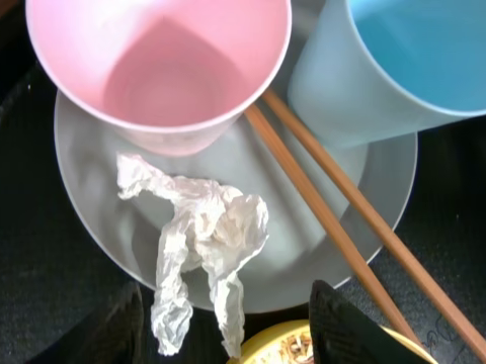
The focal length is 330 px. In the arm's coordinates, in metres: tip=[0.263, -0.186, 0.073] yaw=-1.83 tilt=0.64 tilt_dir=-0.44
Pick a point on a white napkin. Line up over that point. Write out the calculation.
White napkin: at (213, 236)
Where the gripper would land: (212, 281)
Offset right in the image ≈ 0.000 m
Offset up in the image ≈ 0.019 m
Image right, in the arm's axes = (cos(yaw), sin(yaw)) = (cos(-1.83), sin(-1.83)) = (-0.256, -0.967)
Image up, in the arm's axes = (-sin(yaw), cos(yaw)) = (0.967, -0.256)
Move = offset right * image right + offset up * image up = 0.000 * (-0.256, -0.967) + 0.019 * (0.967, -0.256) = (0.018, -0.005) m
Target = tip + move = (0.263, -0.186) + (0.018, -0.005) = (0.281, -0.191) m
Length of the move = sqrt(0.018^2 + (-0.005)^2) = 0.019 m
Lined up to begin with (within 0.02 m)? 0.019 < 0.02, so yes
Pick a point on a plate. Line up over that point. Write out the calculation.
Plate: at (299, 259)
Where the gripper would land: (212, 281)
Offset right in the image ≈ 0.051 m
Offset up in the image ≈ 0.007 m
Image right, in the arm's axes = (cos(yaw), sin(yaw)) = (cos(-1.83), sin(-1.83)) = (-0.256, -0.967)
Image up, in the arm's axes = (-sin(yaw), cos(yaw)) = (0.967, -0.256)
Move = offset right * image right + offset up * image up = 0.051 * (-0.256, -0.967) + 0.007 * (0.967, -0.256) = (-0.006, -0.051) m
Target = tip + move = (0.263, -0.186) + (-0.006, -0.051) = (0.257, -0.237) m
Length of the move = sqrt((-0.006)^2 + (-0.051)^2) = 0.051 m
Lined up to begin with (within 0.02 m)? 0.051 >= 0.02, so no
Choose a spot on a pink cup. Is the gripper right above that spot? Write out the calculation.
Pink cup: at (163, 65)
Where the gripper would land: (212, 281)
Offset right in the image ≈ -0.027 m
Offset up in the image ≈ 0.112 m
Image right, in the arm's axes = (cos(yaw), sin(yaw)) = (cos(-1.83), sin(-1.83)) = (-0.256, -0.967)
Image up, in the arm's axes = (-sin(yaw), cos(yaw)) = (0.967, -0.256)
Move = offset right * image right + offset up * image up = -0.027 * (-0.256, -0.967) + 0.112 * (0.967, -0.256) = (0.115, -0.003) m
Target = tip + move = (0.263, -0.186) + (0.115, -0.003) = (0.378, -0.189) m
Length of the move = sqrt(0.115^2 + (-0.003)^2) = 0.115 m
Lined up (within 0.02 m)? 0.115 >= 0.02, so no
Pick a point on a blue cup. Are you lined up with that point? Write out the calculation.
Blue cup: at (447, 49)
Where the gripper would land: (212, 281)
Offset right in the image ≈ 0.103 m
Offset up in the image ≈ 0.103 m
Image right, in the arm's axes = (cos(yaw), sin(yaw)) = (cos(-1.83), sin(-1.83)) = (-0.256, -0.967)
Image up, in the arm's axes = (-sin(yaw), cos(yaw)) = (0.967, -0.256)
Move = offset right * image right + offset up * image up = 0.103 * (-0.256, -0.967) + 0.103 * (0.967, -0.256) = (0.073, -0.126) m
Target = tip + move = (0.263, -0.186) + (0.073, -0.126) = (0.336, -0.312) m
Length of the move = sqrt(0.073^2 + (-0.126)^2) = 0.146 m
Lined up (within 0.02 m)? 0.146 >= 0.02, so no
